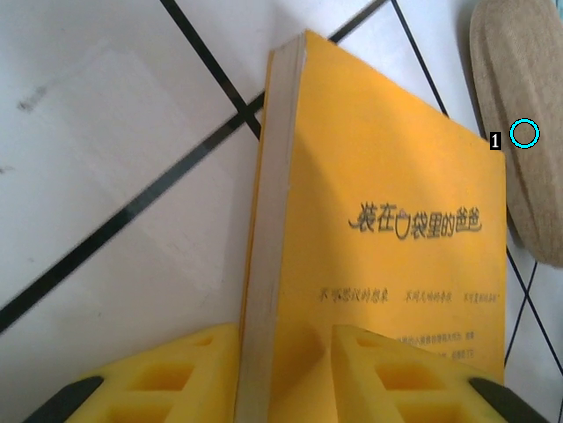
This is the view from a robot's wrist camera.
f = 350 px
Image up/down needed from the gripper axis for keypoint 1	Up.
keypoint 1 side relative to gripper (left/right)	Right.
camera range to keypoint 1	0.169 meters.
